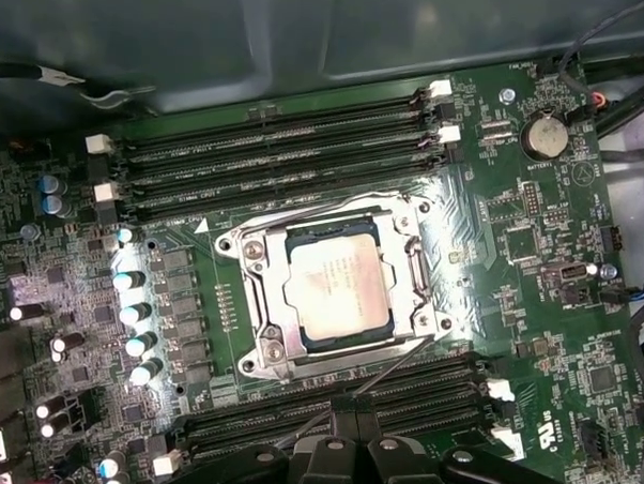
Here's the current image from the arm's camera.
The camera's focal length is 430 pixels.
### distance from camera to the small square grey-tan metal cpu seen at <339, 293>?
189 mm

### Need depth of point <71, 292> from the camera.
186 mm

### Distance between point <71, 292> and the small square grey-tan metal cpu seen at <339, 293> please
118 mm

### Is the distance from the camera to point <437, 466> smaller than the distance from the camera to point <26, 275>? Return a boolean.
True

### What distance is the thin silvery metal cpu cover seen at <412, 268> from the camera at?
194 mm

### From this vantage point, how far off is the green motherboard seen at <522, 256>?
205 mm

